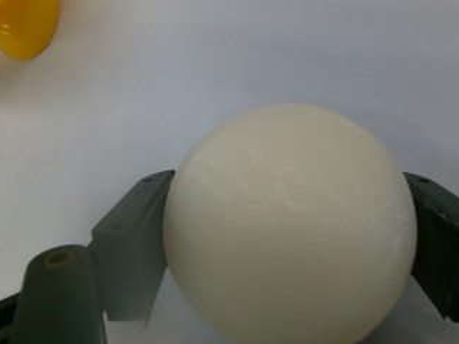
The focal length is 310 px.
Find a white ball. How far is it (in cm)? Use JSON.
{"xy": [290, 230], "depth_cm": 6.5}
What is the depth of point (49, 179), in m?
0.134
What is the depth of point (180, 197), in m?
0.072
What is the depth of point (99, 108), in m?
0.141
